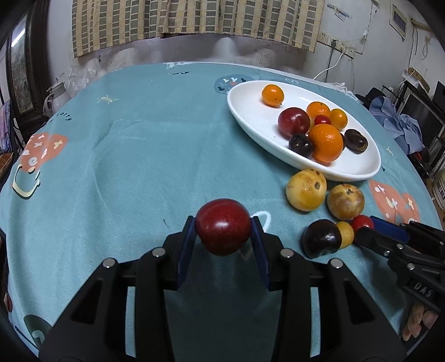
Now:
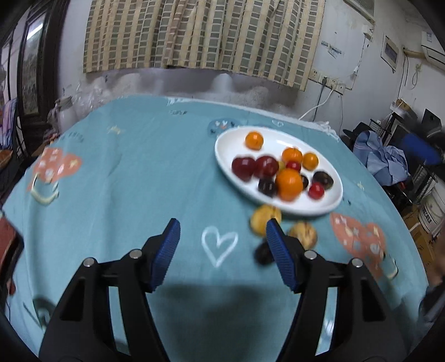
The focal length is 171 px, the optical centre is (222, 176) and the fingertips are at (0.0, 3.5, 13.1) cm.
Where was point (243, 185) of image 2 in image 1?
[272, 143]
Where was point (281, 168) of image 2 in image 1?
[312, 123]
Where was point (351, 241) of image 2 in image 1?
[393, 214]
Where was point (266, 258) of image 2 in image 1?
[318, 240]
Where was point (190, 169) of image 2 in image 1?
[199, 128]
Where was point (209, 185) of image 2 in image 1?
[225, 147]
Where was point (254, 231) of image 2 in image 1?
[293, 202]
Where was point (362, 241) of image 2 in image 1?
[401, 214]
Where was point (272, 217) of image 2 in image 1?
[318, 181]
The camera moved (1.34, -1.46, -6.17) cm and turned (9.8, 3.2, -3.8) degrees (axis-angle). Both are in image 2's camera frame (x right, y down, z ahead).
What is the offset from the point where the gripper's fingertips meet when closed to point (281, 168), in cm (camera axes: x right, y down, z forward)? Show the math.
In image 1: (312, 123)
Lens distortion: too large to triangulate
Estimated depth ≈ 28.9 cm
Right of the camera ≈ 10.4 cm
Down from the camera ≈ -1.5 cm
Offset = (right, down, depth) - fingertips = (10.4, -1.5, 28.9) - (0.0, 3.5, 13.1) = (10.4, -5.0, 15.8) cm
If I closed now, would that point be between the fingertips? no
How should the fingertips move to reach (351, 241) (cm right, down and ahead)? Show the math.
In image 1: (393, 214)
Lens distortion: too large to triangulate
Estimated depth ≈ 20.6 cm
Right of the camera ≈ 21.2 cm
Down from the camera ≈ 10.6 cm
Offset = (right, down, depth) - fingertips = (21.2, 10.6, 20.6) - (0.0, 3.5, 13.1) = (21.2, 7.1, 7.5) cm
If I closed now, would that point be between the fingertips? no
